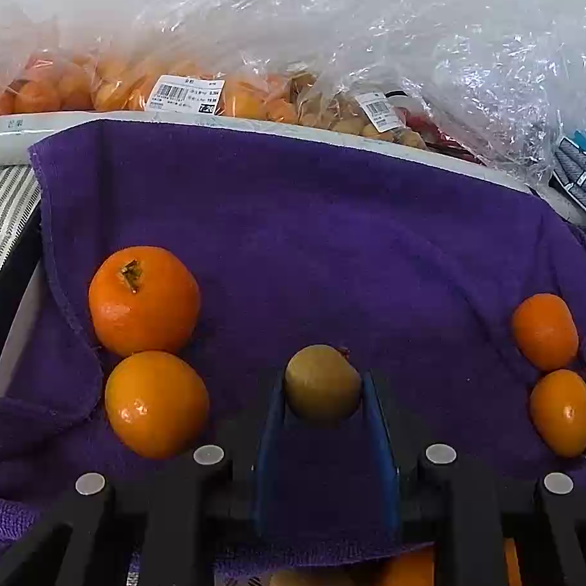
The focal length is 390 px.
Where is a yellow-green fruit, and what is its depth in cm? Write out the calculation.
Pixel: (323, 385)
Edges: (322, 344), (322, 422)
Span in pixels = 422 - 344 = 78 px
Real span ≈ 2.4 cm
Distance = focal length × real span / span in pixels = 390 × 2.4 / 78 = 12.0 cm
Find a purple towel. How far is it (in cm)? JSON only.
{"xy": [405, 264], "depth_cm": 21.5}
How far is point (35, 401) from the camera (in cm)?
10.5
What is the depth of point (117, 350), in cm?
12.1
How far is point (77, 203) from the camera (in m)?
0.154
